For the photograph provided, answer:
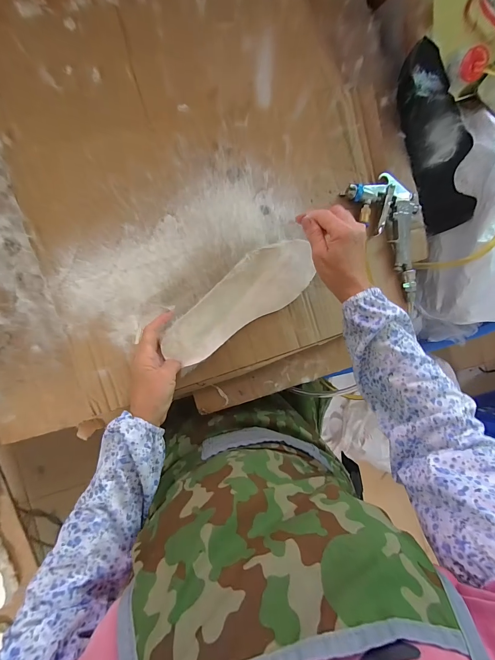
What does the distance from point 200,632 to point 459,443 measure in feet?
0.888

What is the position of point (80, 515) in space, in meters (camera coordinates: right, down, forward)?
(-0.172, 0.191, 0.307)

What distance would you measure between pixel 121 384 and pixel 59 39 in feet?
1.637

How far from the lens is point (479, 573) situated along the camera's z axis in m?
0.216

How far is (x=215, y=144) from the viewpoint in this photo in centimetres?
46.2

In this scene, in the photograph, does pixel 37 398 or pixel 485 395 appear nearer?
pixel 37 398

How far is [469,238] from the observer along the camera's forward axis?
21.74 inches

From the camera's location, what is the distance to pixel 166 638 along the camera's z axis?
0.167 metres

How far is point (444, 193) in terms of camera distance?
53.8 cm

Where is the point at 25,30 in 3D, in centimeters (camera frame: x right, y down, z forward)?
(-31.2, -42.1, 42.0)

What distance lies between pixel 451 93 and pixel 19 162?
0.682m

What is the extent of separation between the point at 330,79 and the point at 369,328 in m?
0.417

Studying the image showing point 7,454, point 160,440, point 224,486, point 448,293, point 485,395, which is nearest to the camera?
point 224,486

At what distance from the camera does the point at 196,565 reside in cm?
20.2

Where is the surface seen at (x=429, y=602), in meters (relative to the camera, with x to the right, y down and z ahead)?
(0.107, 0.161, 0.176)

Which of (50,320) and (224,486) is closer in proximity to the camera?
(224,486)

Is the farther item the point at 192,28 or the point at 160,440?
the point at 192,28

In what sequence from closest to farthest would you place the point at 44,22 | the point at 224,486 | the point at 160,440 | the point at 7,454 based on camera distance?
the point at 224,486, the point at 160,440, the point at 44,22, the point at 7,454

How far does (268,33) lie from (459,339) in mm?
748

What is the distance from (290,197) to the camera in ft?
1.574

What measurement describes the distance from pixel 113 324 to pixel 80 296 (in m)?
0.061

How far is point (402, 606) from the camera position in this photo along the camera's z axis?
17.3 cm

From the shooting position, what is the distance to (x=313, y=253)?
1.255ft
